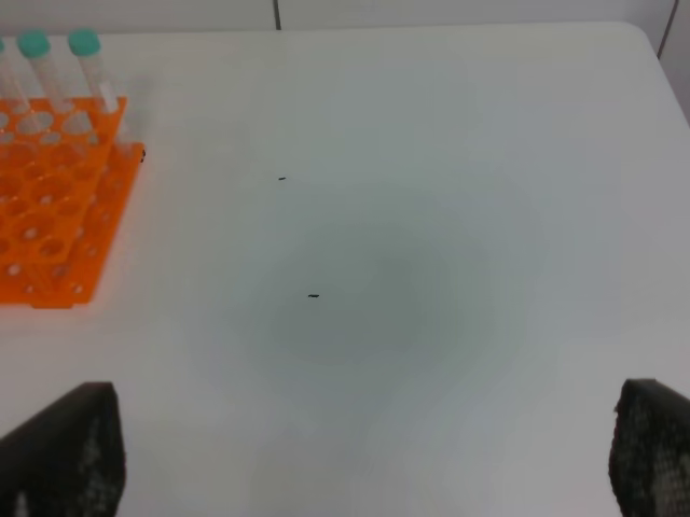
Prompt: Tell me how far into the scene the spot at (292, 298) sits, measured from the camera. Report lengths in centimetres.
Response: 46.1 cm or so.

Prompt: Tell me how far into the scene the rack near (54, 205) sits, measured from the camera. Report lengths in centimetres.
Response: 45.3 cm or so.

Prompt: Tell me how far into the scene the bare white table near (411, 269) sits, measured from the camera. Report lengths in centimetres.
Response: 47.2 cm or so.

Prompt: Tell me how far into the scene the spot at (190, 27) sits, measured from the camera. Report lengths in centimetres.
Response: 70.4 cm or so.

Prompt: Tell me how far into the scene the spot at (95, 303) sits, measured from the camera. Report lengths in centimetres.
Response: 46.8 cm or so.

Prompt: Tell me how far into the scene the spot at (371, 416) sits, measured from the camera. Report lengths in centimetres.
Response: 39.8 cm or so.

